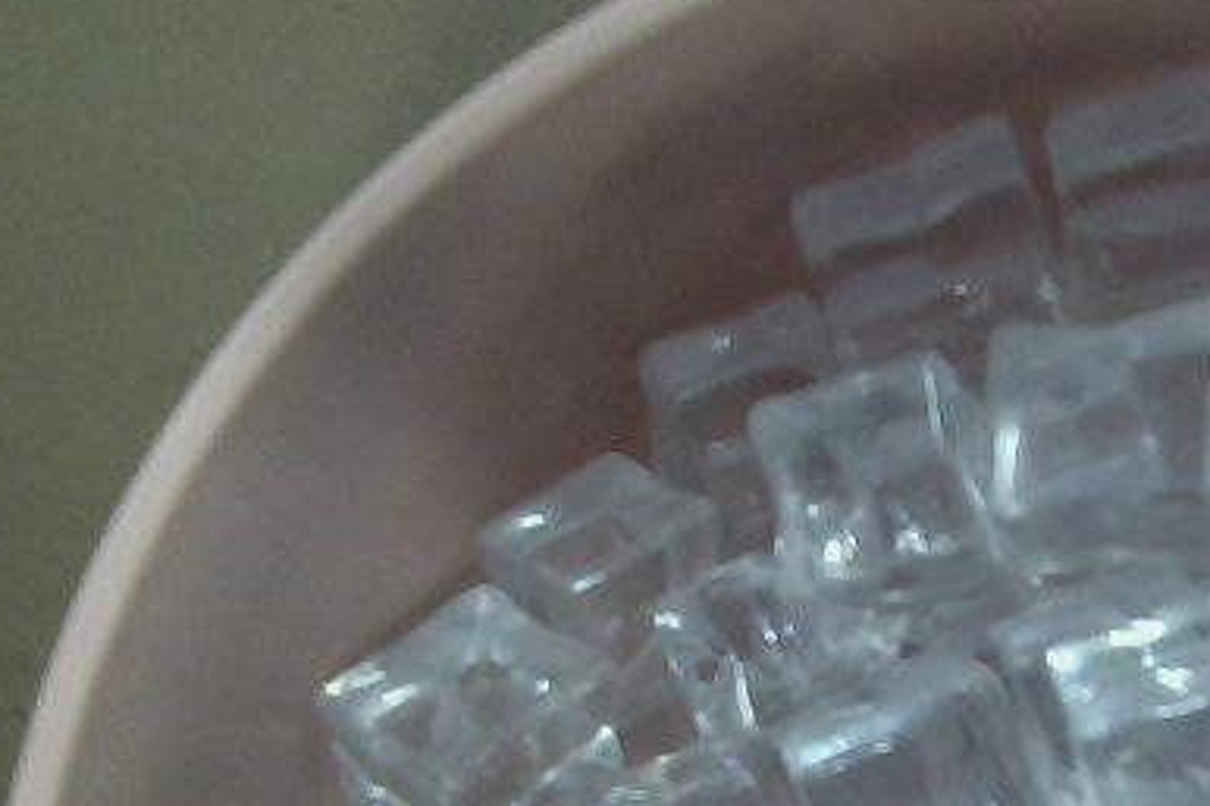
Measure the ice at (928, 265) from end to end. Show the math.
Physical size ≈ 2.4 cm
Edge pixels: (821, 306), (1041, 224)
Apparent size = sqrt((1041 - 821)^2 + (306 - 224)^2) = 235 px
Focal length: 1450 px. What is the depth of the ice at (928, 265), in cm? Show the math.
Distance from the camera = focal length * physical size / apparent size = 1450 * 2.4 / 235 = 14.8 cm
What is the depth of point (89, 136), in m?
0.202
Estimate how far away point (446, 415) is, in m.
0.141
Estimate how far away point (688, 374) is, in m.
0.163
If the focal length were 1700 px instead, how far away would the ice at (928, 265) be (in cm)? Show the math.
Distance from the camera = focal length * physical size / apparent size = 1700 * 2.4 / 235 = 17.4 cm
